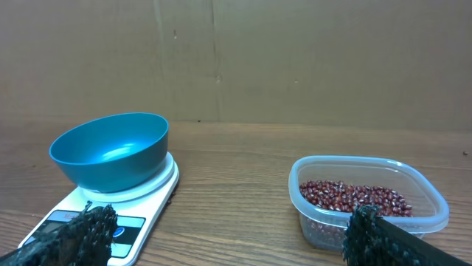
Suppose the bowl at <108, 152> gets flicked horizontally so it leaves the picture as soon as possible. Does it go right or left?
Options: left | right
left
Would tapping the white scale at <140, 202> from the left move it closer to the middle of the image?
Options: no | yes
yes
